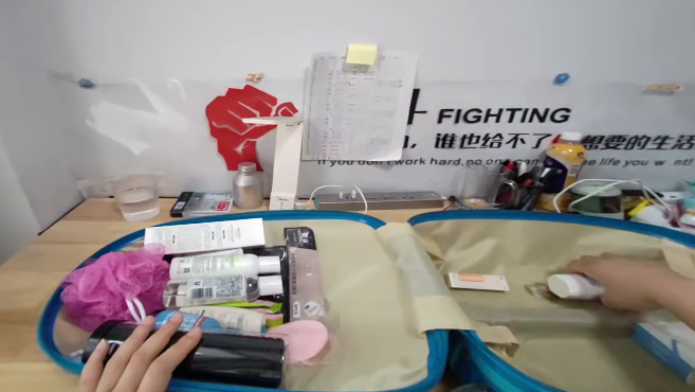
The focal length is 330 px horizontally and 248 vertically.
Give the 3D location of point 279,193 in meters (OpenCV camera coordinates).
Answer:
(-0.148, -0.008, 0.728)

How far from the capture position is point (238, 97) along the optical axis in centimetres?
61.9

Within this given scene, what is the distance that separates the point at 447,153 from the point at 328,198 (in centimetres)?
30.3

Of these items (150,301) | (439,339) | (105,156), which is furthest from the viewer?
(105,156)

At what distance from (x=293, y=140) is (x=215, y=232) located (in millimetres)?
303

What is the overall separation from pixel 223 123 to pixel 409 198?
484 mm

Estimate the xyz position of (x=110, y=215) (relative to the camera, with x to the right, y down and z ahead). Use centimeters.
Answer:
(-52.3, 6.4, 68.6)

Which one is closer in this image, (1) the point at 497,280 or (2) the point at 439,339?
(2) the point at 439,339

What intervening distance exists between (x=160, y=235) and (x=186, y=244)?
42mm

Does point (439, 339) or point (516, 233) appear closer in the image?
point (439, 339)

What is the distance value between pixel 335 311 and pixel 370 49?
0.560 metres

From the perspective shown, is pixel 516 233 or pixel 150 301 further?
pixel 516 233

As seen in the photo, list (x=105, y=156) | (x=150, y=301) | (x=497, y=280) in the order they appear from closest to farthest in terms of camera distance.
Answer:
(x=150, y=301), (x=497, y=280), (x=105, y=156)

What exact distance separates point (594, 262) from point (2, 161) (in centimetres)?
94.7

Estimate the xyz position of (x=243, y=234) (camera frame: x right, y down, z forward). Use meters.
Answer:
(-0.152, 0.073, 0.489)

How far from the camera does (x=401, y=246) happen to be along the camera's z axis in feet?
1.575

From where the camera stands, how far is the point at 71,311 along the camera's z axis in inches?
14.74

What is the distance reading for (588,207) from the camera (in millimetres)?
793

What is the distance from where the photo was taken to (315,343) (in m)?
0.393

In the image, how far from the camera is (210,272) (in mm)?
438

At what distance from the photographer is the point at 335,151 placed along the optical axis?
29.38 inches

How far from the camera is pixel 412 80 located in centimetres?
65.5

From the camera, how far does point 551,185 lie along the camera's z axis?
2.723 feet
